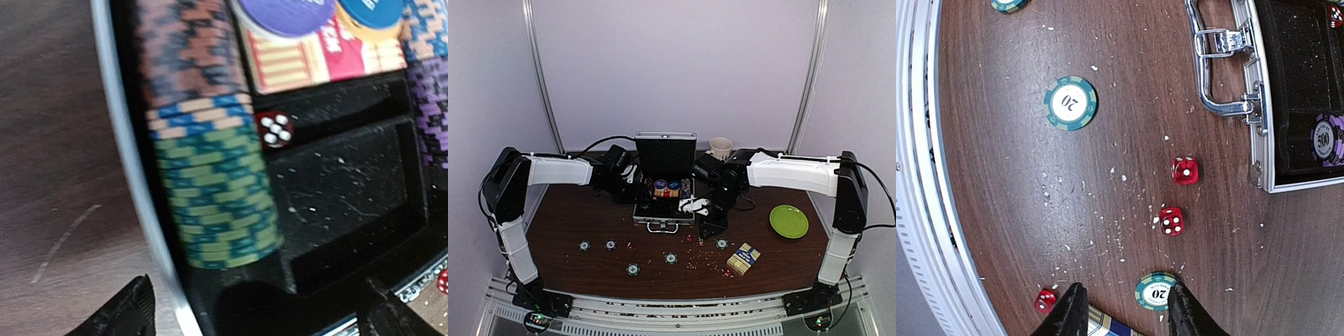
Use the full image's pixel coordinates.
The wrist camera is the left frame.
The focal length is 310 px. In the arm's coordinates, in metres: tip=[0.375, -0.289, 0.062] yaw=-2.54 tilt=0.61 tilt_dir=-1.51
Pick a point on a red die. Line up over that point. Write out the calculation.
Red die: at (275, 129)
Going straight down, the gripper lands at: (219, 254)
Gap right in the picture ~ 0.019 m
Gap up in the picture ~ 0.060 m
Picture right, in the arm's axes = (cos(yaw), sin(yaw)) = (cos(-2.54), sin(-2.54)) = (-0.824, -0.566)
Picture up, in the arm's axes = (-sin(yaw), cos(yaw)) = (0.566, -0.824)
Move = gap right * picture right + gap up * picture up = 0.019 * (-0.824, -0.566) + 0.060 * (0.566, -0.824) = (0.018, -0.060) m
Target = tip + move = (0.375, -0.289) + (0.018, -0.060) = (0.393, -0.349) m
Length of the move = sqrt(0.018**2 + (-0.060)**2) = 0.063 m
Lined up before moving (within 0.02 m)? 0.063 >= 0.02, so no
